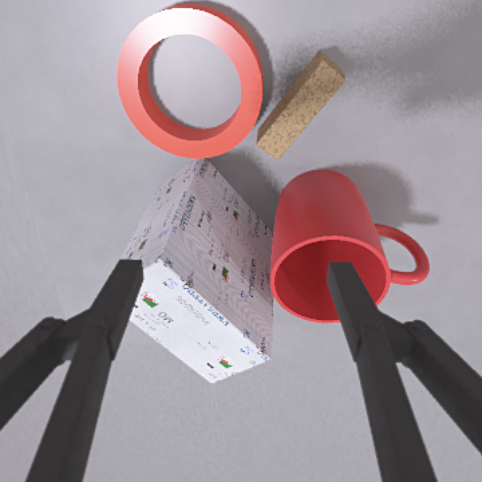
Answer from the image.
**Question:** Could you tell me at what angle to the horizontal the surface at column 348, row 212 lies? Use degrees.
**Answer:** Approx. 89 degrees

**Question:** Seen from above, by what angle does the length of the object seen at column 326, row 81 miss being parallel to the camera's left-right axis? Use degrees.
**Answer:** Approx. 55 degrees

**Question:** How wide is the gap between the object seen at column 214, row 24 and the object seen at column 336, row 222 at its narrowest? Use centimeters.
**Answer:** Approx. 5.9 centimeters

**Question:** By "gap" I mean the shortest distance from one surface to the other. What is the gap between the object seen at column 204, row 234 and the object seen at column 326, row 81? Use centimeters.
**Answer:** Approx. 5.2 centimeters

